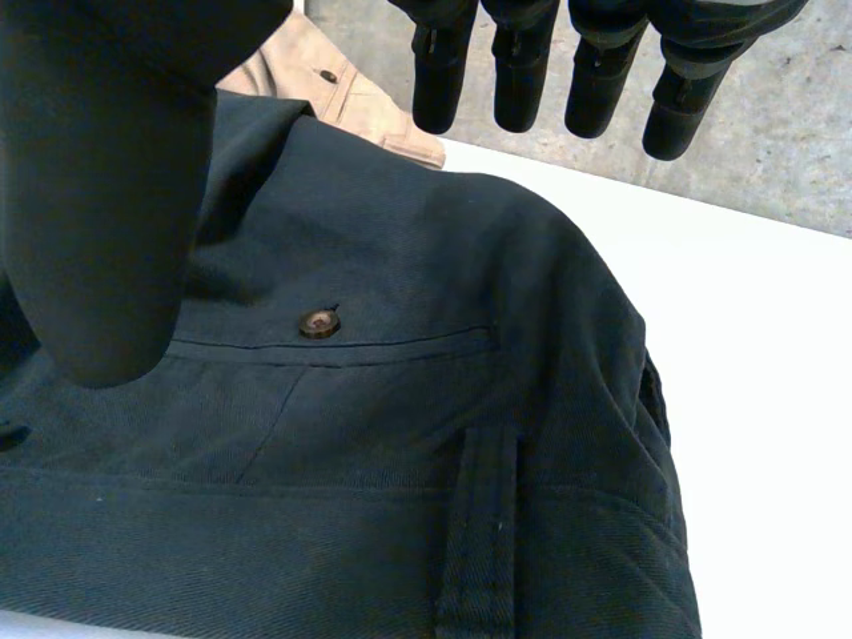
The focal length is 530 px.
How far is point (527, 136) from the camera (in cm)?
69.8
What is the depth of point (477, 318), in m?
0.186
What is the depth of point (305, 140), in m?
0.267
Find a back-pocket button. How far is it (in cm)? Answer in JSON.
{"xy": [318, 322], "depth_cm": 20.2}
